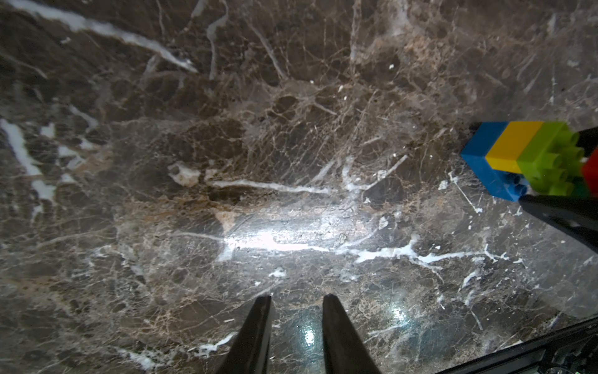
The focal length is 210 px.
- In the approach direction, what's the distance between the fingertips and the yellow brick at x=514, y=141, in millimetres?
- 86 millimetres
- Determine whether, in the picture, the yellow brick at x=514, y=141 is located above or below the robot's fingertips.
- above
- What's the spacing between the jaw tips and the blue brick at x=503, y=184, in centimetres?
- 19.2 centimetres
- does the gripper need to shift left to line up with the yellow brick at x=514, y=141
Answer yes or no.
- no
